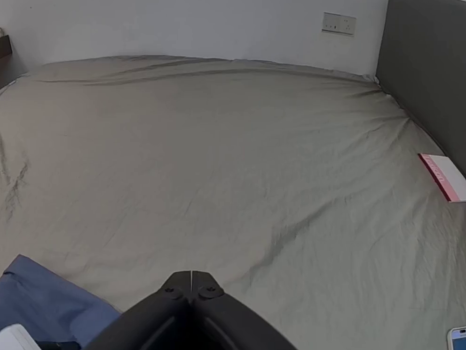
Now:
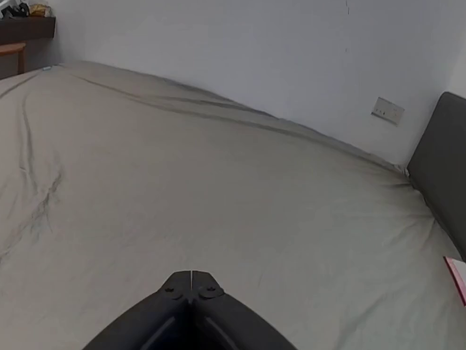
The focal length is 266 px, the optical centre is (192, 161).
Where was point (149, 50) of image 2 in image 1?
[96, 35]
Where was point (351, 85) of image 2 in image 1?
[292, 9]
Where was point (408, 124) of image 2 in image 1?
[364, 31]
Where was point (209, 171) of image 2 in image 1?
[151, 125]
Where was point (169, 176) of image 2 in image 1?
[114, 139]
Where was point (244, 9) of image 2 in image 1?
out of view
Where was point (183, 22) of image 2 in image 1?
[117, 1]
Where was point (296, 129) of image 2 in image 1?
[248, 65]
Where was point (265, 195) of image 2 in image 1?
[204, 132]
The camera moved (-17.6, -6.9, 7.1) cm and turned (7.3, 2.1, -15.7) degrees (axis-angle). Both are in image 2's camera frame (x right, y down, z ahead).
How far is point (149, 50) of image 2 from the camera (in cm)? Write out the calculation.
Match in image 1: (96, 35)
Lens distortion: too large to triangulate
Estimated depth ≈ 135.9 cm
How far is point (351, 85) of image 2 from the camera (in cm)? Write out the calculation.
Match in image 1: (292, 9)
Lens distortion: too large to triangulate
Estimated depth ≈ 113.5 cm
